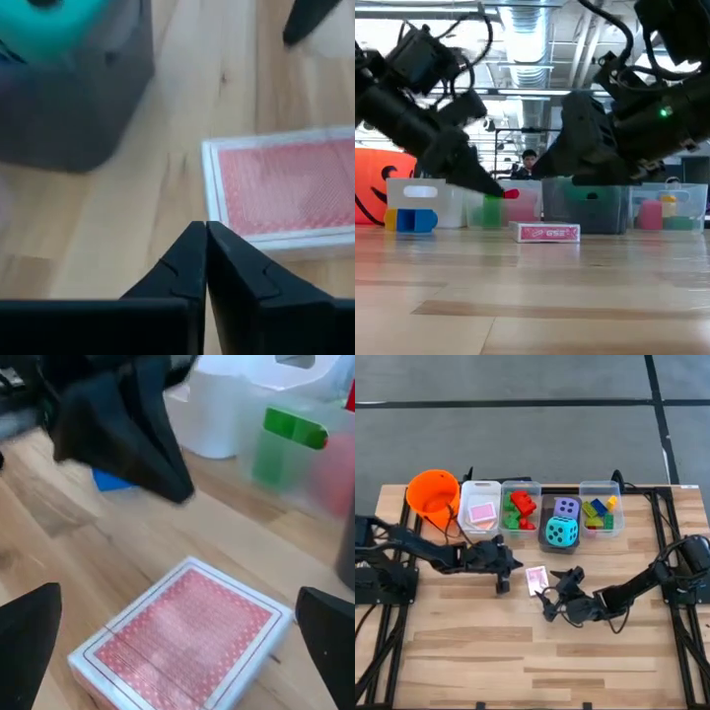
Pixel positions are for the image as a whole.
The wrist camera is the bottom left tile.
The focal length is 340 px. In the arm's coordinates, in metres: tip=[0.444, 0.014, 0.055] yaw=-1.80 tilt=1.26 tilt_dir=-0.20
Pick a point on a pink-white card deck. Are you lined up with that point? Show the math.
Pink-white card deck: at (180, 639)
Spot straight below the gripper: (181, 683)
Error right in the picture ≈ 0.001 m
Error up in the picture ≈ 0.022 m
Picture right, in the arm's axes = (cos(yaw), sin(yaw)) = (cos(-1.80), sin(-1.80)) = (-0.227, -0.974)
Picture up, in the arm's axes = (-sin(yaw), cos(yaw)) = (0.974, -0.227)
Move = error right × picture right + error up × picture up = 0.001 × (-0.227, -0.974) + 0.022 × (0.974, -0.227) = (0.021, -0.006) m
Target = tip + move = (0.444, 0.014) + (0.021, -0.006) = (0.465, 0.008) m
Length of the move = √(0.021² + (-0.006)²) = 0.022 m
Lined up (within 0.02 m)? 0.022 ≥ 0.02, so no
